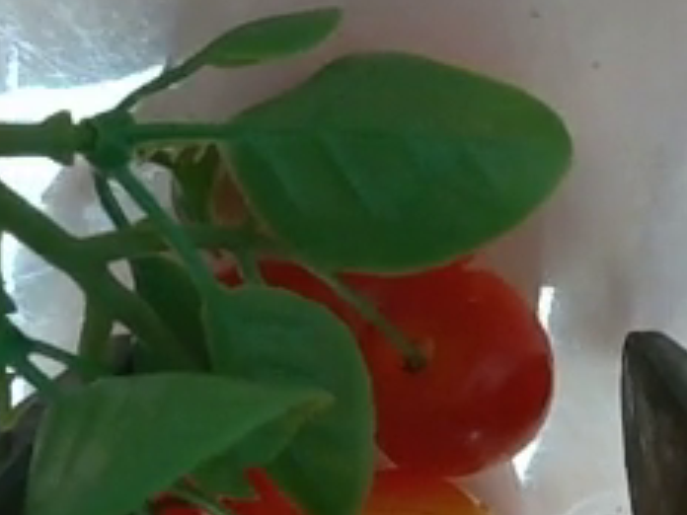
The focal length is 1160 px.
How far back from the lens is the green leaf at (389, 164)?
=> roughly 11.7 cm
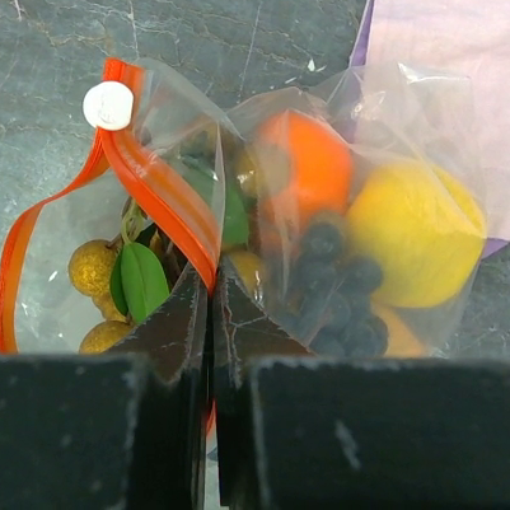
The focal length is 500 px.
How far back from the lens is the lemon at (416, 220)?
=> roughly 27.1 cm
